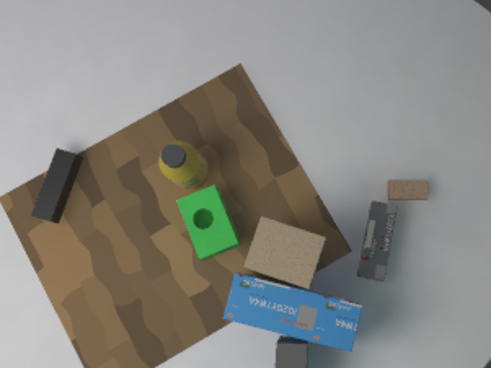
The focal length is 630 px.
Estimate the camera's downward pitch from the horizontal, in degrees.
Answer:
around 79°
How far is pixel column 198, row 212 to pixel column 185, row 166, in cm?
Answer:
around 9.0 cm
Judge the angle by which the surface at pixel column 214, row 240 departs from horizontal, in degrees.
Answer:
around 1°
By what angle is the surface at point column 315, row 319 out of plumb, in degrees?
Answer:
around 90°
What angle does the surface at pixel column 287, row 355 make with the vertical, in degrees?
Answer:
around 90°
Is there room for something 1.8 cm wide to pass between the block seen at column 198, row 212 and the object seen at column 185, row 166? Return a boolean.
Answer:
false
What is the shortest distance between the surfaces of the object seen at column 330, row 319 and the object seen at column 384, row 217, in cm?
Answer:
around 3.5 cm
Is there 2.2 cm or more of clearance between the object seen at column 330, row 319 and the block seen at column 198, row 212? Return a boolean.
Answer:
true
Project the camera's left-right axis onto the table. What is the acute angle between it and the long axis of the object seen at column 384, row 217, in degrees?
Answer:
around 78°
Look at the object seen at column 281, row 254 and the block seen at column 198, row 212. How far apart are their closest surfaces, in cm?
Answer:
around 3.3 cm
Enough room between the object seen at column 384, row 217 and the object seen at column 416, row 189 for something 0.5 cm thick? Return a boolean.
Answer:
true
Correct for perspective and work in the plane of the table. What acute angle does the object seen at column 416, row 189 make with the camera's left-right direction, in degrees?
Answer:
around 1°
